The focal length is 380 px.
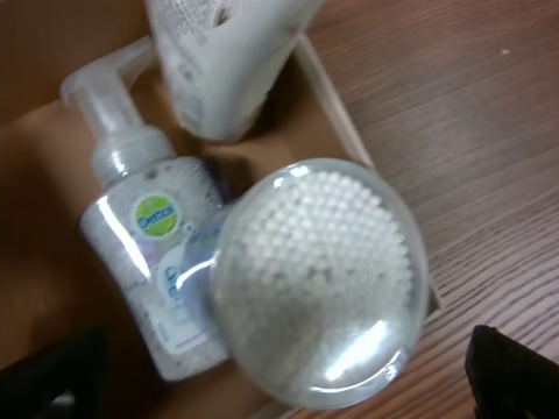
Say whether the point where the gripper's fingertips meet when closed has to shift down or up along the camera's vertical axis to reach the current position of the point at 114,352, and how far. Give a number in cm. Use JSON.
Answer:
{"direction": "down", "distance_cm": 5.0}

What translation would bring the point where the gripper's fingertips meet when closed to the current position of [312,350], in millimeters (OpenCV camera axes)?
(8, 9, 20)

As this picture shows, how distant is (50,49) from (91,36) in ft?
0.062

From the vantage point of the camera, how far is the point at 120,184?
185 mm

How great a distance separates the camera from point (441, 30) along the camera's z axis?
0.264 m

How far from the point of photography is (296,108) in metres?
0.179

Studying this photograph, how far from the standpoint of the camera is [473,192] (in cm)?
26.4

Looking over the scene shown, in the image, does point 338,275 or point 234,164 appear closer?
point 338,275

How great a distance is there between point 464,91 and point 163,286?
23.8cm

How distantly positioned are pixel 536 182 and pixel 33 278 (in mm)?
340

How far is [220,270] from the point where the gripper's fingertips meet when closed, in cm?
3.1

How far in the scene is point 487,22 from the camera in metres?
0.269

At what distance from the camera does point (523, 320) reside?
0.267m

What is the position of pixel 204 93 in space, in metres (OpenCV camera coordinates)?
(-0.027, -0.041, 0.135)

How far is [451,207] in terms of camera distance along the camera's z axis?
26.1 cm

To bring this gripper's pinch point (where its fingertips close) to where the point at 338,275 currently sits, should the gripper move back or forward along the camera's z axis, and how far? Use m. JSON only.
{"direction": "forward", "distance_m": 0.024}

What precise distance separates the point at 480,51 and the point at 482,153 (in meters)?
0.074

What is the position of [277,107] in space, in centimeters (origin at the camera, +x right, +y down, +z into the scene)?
(-0.1, -5.6, 20.8)

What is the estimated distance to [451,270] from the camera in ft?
0.852

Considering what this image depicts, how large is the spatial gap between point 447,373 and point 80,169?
273 millimetres

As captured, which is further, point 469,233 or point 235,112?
point 469,233

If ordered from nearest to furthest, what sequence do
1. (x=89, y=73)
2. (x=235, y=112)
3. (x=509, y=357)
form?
(x=509, y=357)
(x=235, y=112)
(x=89, y=73)

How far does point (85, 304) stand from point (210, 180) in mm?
108

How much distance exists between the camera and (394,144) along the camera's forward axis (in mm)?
256

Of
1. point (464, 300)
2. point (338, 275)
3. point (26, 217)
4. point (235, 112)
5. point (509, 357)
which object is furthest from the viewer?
point (464, 300)

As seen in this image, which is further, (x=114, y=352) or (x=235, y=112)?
(x=114, y=352)

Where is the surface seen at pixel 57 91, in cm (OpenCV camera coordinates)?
(-12.4, -6.6, 21.4)
